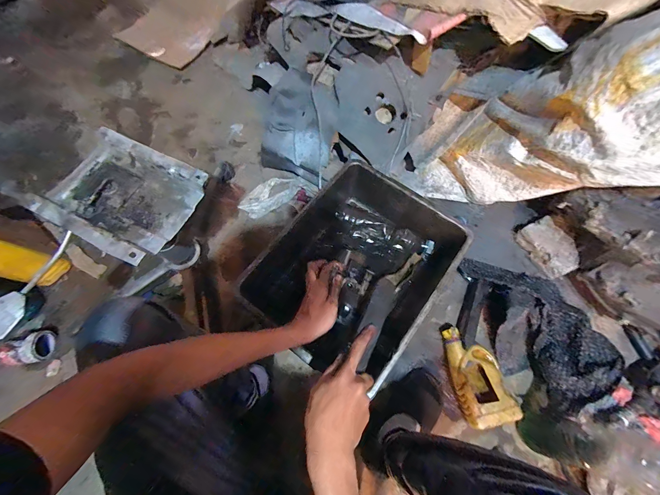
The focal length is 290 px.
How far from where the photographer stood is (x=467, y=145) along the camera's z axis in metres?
0.763

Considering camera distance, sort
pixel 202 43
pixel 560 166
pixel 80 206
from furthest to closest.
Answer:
pixel 202 43, pixel 560 166, pixel 80 206

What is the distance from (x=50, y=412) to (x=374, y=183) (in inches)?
24.11

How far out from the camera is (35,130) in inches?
41.91

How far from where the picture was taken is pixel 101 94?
104.8 cm

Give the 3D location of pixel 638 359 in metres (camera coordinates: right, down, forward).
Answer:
(0.811, 0.295, 0.761)

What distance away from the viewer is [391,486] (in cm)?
63.9

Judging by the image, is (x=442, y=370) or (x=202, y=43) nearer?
(x=442, y=370)

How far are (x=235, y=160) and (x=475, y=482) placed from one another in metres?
1.028

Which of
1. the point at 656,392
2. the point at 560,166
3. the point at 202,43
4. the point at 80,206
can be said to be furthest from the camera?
the point at 202,43

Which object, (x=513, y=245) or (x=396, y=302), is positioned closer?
(x=396, y=302)

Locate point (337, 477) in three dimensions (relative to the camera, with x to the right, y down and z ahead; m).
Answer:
(0.008, 0.242, 0.305)

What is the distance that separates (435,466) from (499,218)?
72.5 centimetres

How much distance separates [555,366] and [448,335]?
244 mm

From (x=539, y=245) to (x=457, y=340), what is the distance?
377 millimetres

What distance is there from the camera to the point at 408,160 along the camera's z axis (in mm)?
972

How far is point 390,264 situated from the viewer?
25.97 inches

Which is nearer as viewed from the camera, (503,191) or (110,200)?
(110,200)

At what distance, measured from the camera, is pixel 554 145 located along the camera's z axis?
55.8cm

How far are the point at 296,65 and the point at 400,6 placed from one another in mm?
294

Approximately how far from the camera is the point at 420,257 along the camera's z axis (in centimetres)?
64.6

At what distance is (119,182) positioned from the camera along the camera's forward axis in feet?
1.583

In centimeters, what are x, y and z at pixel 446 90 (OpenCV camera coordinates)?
(30.5, -41.1, 75.7)
